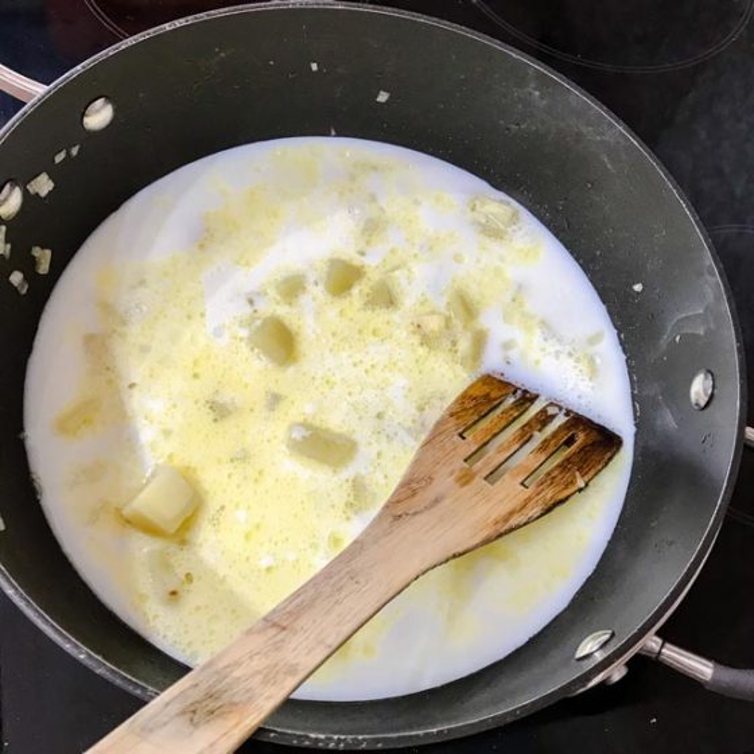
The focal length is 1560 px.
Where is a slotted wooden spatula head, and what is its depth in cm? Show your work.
Location: (498, 466)
Opposite edges: (388, 515), (590, 420)
Apparent size = √((590 - 388)² + (515 - 420)²) = 223 px
Real size ≈ 8.3 cm
Distance from the camera = focal length · real size / apparent size = 1560 · 8.3 / 223 = 58.1 cm
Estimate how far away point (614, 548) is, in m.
0.612
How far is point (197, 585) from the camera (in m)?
0.592
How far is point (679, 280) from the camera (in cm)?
60.9
